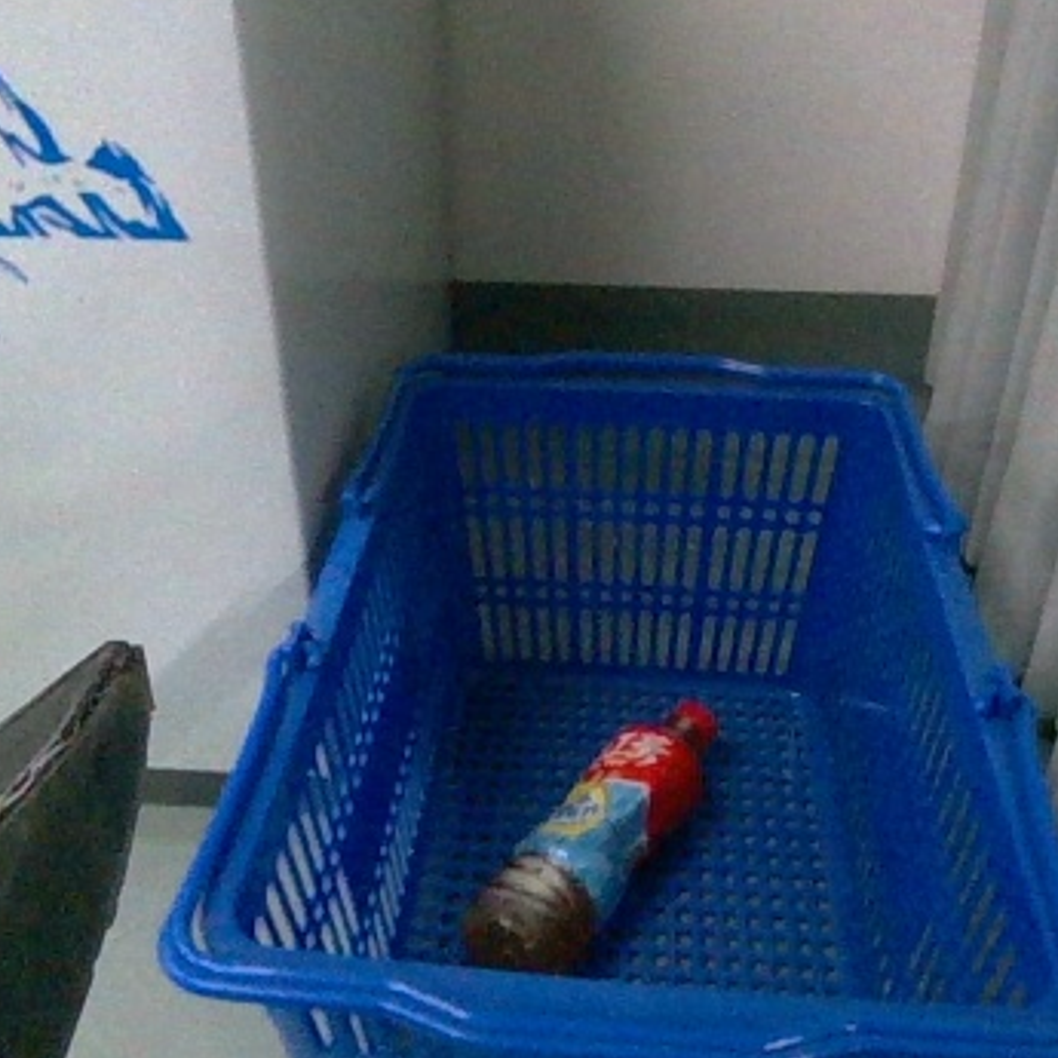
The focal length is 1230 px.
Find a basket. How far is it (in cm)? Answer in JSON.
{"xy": [584, 541], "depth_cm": 82.9}
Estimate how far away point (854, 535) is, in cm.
75.0
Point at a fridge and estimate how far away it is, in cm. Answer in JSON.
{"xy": [4, 203], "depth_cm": 53.6}
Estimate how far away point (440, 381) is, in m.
0.77
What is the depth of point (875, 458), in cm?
71.7
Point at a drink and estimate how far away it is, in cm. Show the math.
Pixel: (535, 921)
Endpoints: (558, 810), (633, 868)
Size in the image = sqrt((633 - 558)^2 + (868 - 810)^2) = 95 px
Physical size: about 5.4 cm
Distance from the camera = focal length * physical size / size in the image = 1230 * 5.4 / 95 = 69.9 cm
